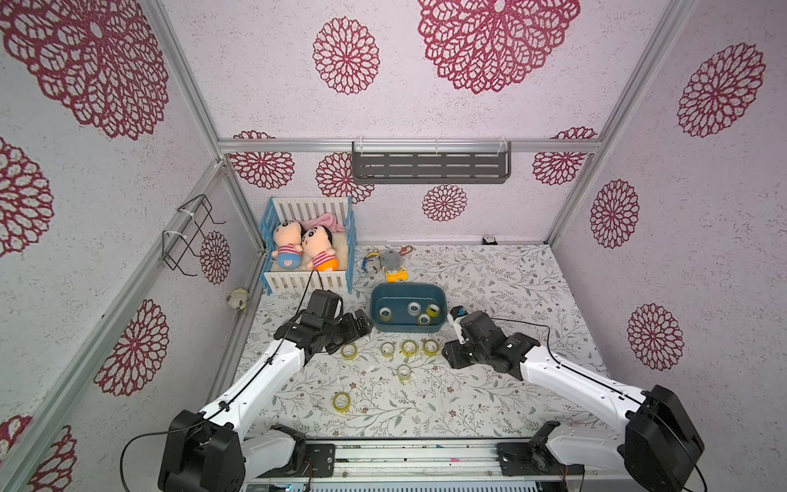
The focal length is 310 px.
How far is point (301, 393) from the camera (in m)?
0.864
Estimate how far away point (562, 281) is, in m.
1.126
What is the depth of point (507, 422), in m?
0.816
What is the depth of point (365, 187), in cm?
109.3
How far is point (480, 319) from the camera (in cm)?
64.9
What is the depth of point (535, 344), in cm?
59.1
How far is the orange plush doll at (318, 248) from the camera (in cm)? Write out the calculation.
Physical size ≈ 15.7 cm
Endpoints: (312, 226), (324, 271)
Size in the image = √((324 − 312)² + (271 − 226)²) = 47 px
Depth = focal length × physical size / size in the image = 310 × 15.7 / 47 = 103.6 cm
